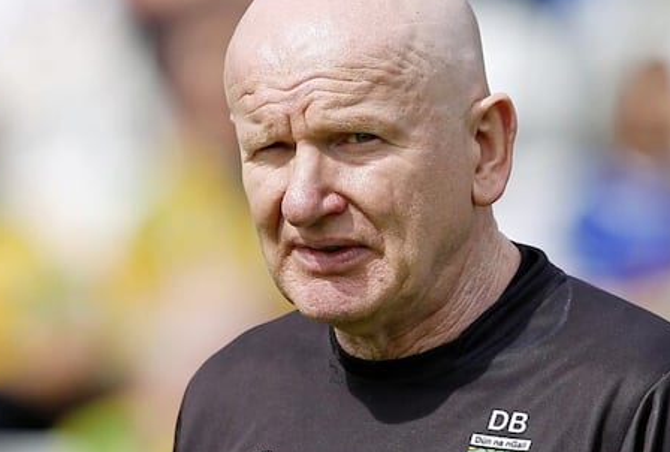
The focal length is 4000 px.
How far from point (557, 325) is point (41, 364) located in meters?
9.90

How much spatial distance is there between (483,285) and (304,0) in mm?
576

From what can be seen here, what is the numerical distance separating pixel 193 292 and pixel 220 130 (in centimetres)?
160

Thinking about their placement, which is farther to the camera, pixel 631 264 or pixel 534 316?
pixel 631 264

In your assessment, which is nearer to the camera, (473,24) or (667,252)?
(473,24)

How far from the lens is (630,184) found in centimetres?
1598

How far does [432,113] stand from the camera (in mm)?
5529

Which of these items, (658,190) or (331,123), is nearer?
(331,123)

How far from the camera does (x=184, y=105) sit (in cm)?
1722

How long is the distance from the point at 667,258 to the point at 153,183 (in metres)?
2.35

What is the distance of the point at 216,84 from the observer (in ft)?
56.1

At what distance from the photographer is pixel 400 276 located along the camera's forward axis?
5.62m

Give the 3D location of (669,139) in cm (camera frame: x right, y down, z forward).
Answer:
(136, -35, 1626)

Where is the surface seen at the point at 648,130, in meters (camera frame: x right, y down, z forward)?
(1.27, -0.39, 16.20)

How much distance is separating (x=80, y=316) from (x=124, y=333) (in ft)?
0.62

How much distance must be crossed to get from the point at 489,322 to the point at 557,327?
0.35 ft

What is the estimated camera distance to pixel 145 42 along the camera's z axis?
17.8 meters

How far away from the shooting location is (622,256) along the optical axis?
1566cm

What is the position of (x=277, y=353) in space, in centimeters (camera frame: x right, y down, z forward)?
(-9, 20, 636)

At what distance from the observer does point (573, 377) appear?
562 cm

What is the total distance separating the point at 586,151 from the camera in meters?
16.9
